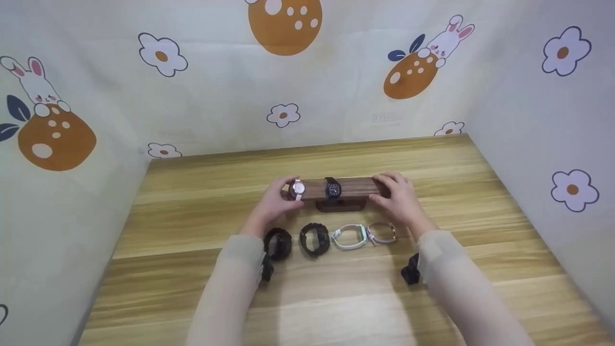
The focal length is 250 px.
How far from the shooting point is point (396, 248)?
22.85 inches

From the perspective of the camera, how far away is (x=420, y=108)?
713 mm

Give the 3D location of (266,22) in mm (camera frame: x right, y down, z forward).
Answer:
(-80, -264, 447)

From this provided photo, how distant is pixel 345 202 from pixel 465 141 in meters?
0.45

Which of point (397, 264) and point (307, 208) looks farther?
point (307, 208)

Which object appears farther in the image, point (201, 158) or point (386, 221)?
point (201, 158)

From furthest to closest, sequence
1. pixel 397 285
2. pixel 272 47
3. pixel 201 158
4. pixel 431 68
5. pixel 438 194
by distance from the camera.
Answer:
pixel 201 158 > pixel 438 194 > pixel 431 68 > pixel 397 285 > pixel 272 47

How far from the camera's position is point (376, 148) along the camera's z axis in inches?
29.72

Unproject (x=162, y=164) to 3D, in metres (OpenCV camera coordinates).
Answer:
(-0.446, -0.020, 0.751)

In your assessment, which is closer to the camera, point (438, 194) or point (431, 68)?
point (431, 68)

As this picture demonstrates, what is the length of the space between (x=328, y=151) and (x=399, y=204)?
0.30 metres

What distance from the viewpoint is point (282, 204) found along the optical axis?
1.777ft

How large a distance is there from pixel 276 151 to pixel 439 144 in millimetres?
506

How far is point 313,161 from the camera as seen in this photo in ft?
2.42

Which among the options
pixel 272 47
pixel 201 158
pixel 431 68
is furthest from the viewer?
pixel 201 158

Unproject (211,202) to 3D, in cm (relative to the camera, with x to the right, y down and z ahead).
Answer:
(-25.9, 8.0, 64.5)

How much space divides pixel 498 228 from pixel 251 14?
702 millimetres

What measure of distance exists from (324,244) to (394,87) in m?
0.42

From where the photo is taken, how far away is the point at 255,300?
51.6 centimetres

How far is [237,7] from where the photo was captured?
17.01 inches

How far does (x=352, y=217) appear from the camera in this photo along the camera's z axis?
63.4 cm

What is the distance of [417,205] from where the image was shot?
0.51 meters

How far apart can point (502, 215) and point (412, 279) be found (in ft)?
1.09
